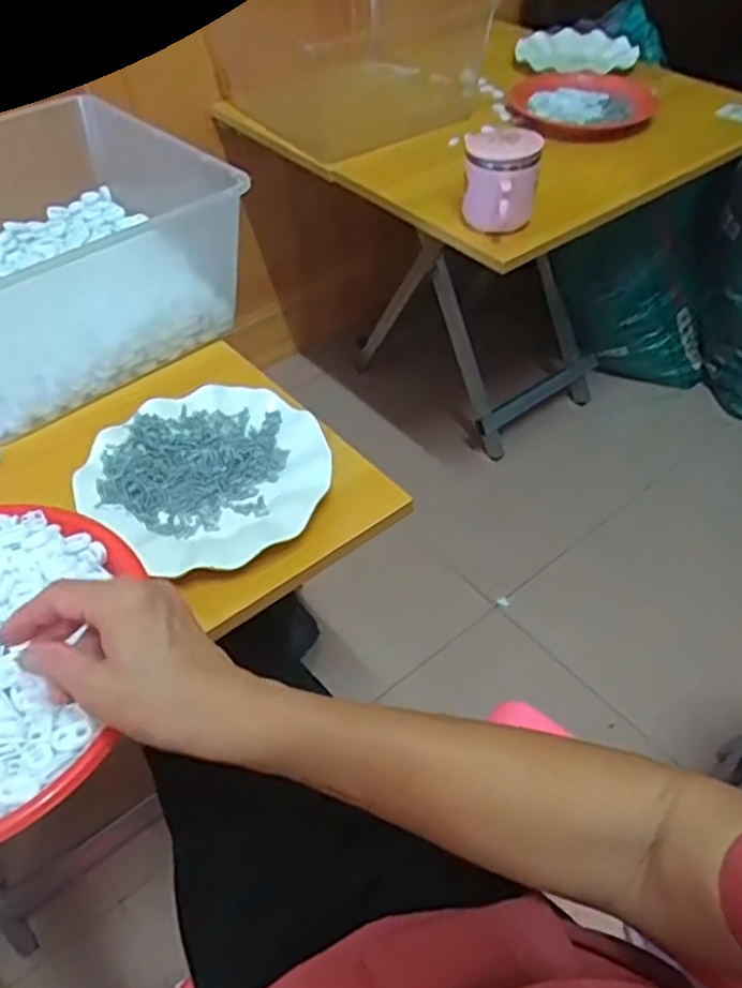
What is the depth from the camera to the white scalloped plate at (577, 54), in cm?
122.5
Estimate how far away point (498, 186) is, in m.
0.77
